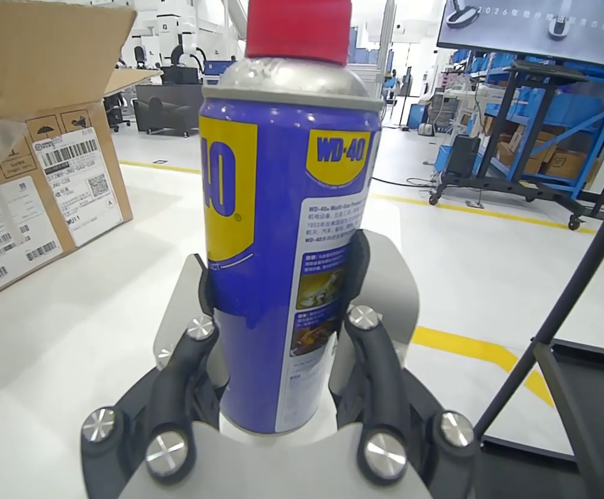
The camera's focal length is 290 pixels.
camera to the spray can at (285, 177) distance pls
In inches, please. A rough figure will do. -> Around 3 inches
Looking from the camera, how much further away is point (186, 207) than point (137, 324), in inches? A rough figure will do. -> Around 8 inches
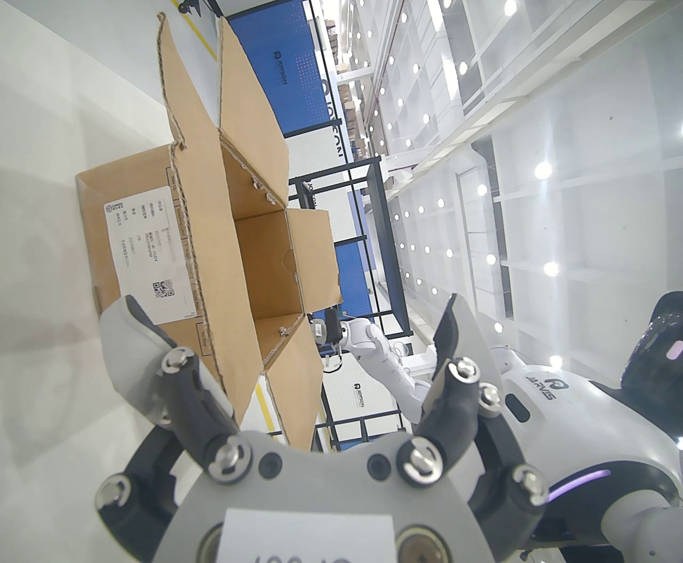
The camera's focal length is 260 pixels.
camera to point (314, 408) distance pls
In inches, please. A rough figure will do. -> Around 14 inches
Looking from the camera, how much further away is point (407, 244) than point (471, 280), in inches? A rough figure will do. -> Around 61 inches
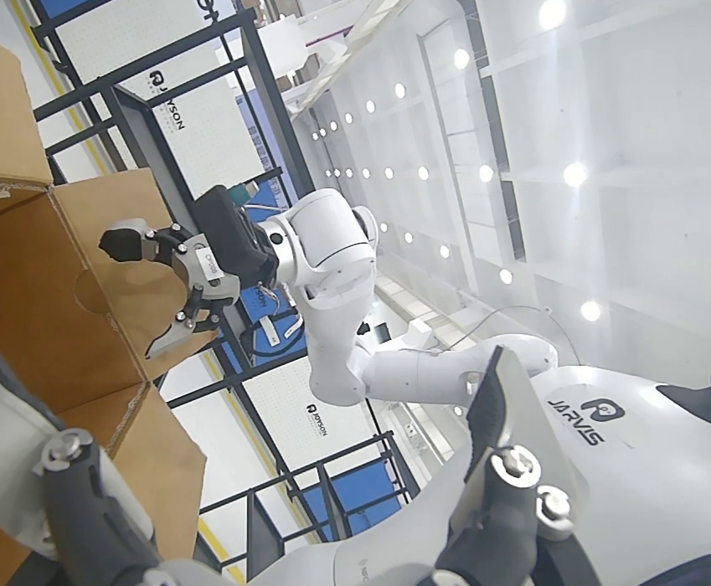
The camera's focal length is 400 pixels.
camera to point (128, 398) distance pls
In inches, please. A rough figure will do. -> Around 15 inches
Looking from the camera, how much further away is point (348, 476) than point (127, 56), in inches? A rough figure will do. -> Around 44 inches
